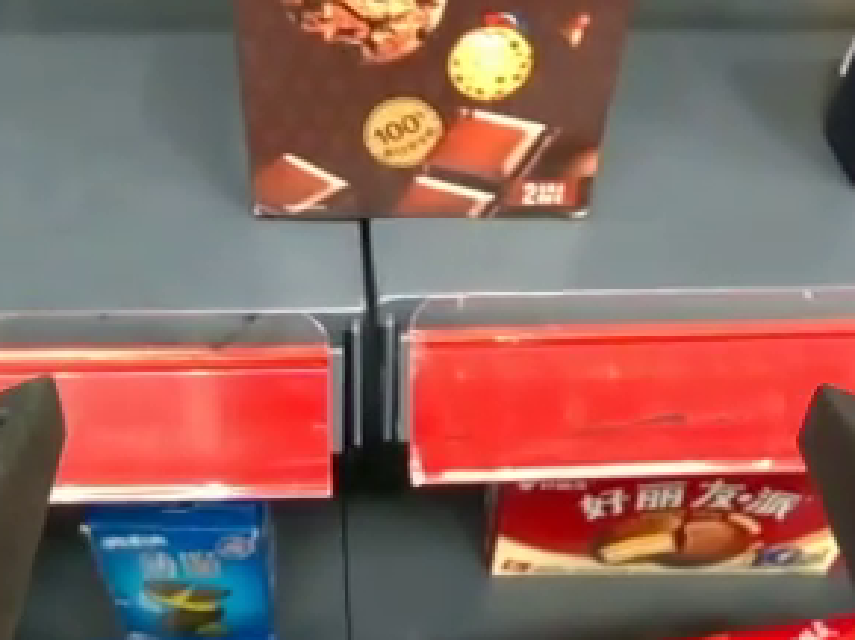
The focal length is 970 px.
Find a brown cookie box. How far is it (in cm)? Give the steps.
Position in the image: (420, 60)
Edge pixels: (240, 64), (620, 64)
Size in the image = 620 - 240 = 380 px
Actual size: about 8.4 cm
Depth = focal length * actual size / size in the image = 970 * 8.4 / 380 = 21.4 cm
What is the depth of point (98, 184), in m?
0.263
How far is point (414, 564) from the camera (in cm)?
61.8
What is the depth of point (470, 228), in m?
0.244
